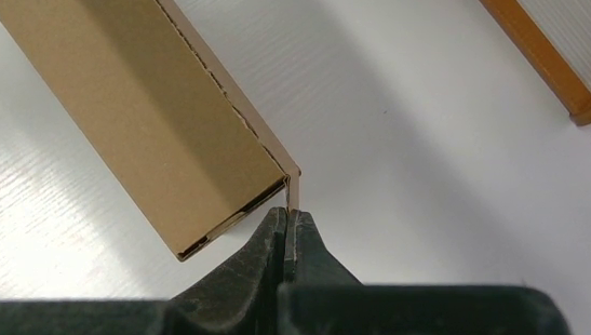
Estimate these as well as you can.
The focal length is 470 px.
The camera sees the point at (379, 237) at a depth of 38 centimetres.
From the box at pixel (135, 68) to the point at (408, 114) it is 25 centimetres.
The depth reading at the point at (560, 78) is 38 centimetres.
